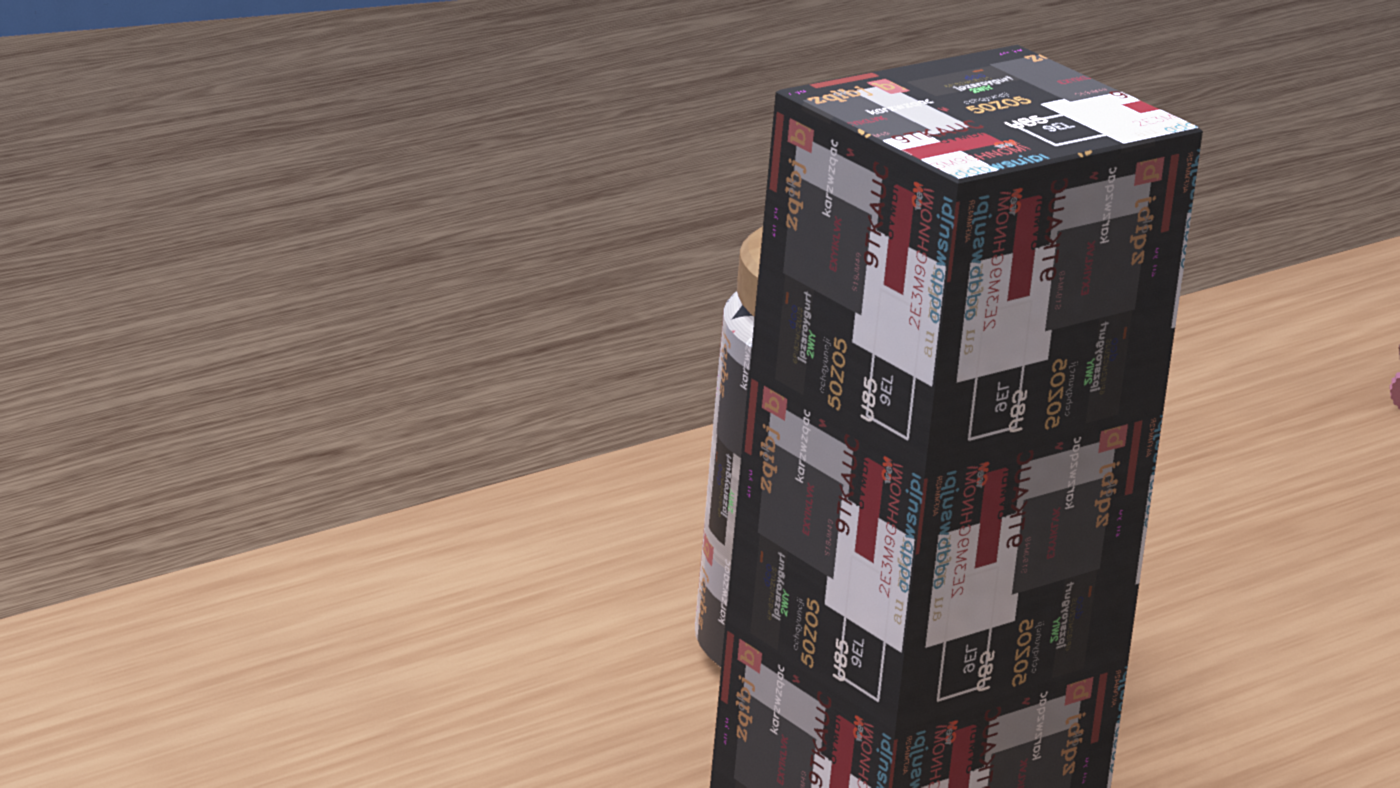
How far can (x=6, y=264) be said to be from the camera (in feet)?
9.955

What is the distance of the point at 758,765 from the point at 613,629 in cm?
13.5

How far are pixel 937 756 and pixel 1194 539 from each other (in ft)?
0.873

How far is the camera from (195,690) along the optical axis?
1.104 meters

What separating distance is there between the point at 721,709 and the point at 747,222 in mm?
2207

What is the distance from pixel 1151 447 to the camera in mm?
1005

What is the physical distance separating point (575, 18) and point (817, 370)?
8.859ft

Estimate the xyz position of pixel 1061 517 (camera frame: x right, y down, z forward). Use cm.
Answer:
(8.8, 3.0, 99.3)

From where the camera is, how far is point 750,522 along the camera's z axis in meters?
1.014

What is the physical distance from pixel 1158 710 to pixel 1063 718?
0.402 feet

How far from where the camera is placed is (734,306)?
3.633 ft

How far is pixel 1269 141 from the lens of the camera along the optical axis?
11.515ft

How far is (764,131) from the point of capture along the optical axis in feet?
11.252

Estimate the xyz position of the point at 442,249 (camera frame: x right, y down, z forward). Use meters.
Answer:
(-0.197, -0.111, 3.131)

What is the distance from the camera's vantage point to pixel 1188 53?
3.708 meters

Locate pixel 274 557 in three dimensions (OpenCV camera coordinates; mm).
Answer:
(-123, 47, 1181)

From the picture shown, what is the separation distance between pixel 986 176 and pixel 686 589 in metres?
0.282

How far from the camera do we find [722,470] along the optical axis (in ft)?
3.650
